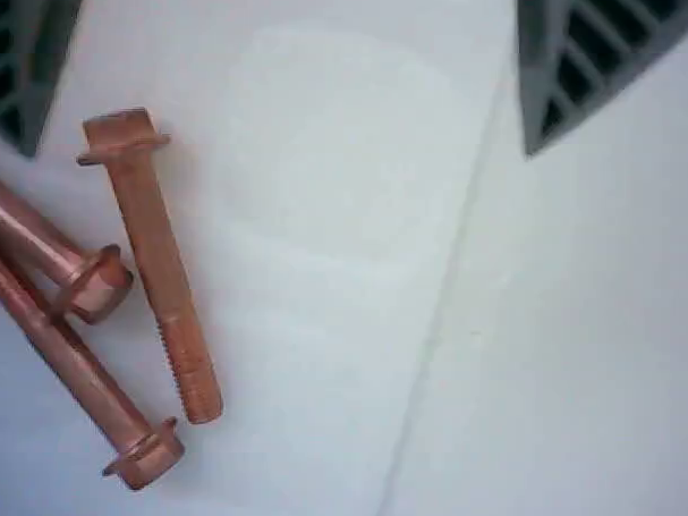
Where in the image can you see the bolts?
[155,269]

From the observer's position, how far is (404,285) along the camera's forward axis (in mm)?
255

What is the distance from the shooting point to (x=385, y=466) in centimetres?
24.3

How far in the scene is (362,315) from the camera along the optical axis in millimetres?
252

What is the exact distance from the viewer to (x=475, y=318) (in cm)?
25.6

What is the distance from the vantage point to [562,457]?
0.816ft

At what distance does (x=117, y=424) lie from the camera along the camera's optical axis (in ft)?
0.710

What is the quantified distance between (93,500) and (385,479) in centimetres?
13.1

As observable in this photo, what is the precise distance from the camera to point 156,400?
9.33 inches

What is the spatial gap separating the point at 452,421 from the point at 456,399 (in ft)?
0.033

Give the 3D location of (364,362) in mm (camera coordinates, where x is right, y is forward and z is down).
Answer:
(10, 249, 50)

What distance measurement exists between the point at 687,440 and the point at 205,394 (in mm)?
229

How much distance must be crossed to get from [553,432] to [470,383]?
0.044 meters

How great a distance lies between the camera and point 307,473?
23.9 cm

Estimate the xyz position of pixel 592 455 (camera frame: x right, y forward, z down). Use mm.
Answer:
(117, 250, 93)
